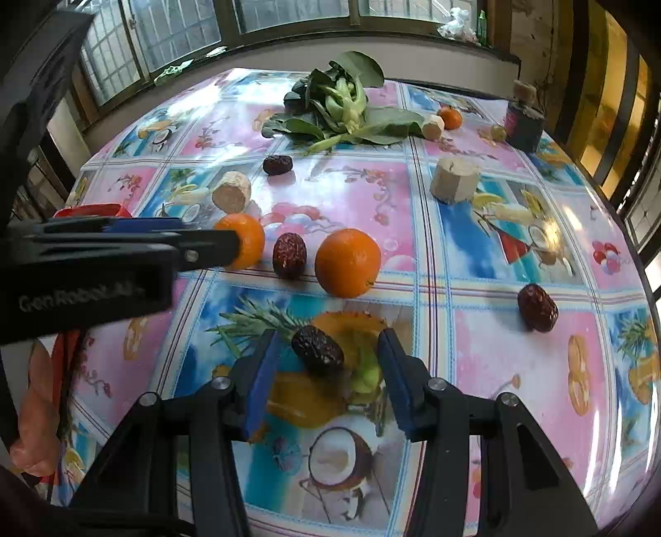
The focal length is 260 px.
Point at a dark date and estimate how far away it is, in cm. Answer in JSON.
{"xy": [317, 350], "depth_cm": 10.8}
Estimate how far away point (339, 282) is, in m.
0.12
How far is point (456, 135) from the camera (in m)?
0.24
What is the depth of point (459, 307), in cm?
12.5
